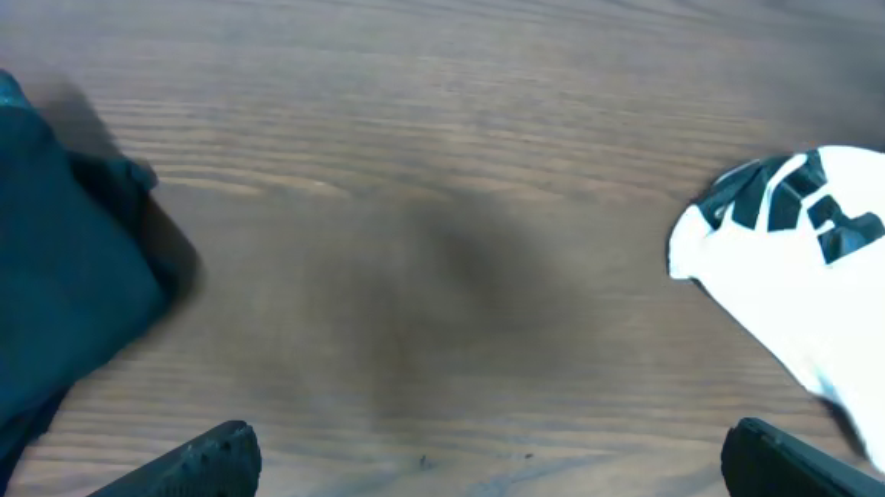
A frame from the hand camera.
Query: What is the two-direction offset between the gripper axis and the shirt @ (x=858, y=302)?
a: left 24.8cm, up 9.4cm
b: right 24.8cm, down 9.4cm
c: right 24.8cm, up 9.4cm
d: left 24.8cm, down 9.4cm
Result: b
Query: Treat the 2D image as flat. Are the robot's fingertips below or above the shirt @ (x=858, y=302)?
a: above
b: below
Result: b
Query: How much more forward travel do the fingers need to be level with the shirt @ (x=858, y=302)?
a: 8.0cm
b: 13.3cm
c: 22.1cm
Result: c
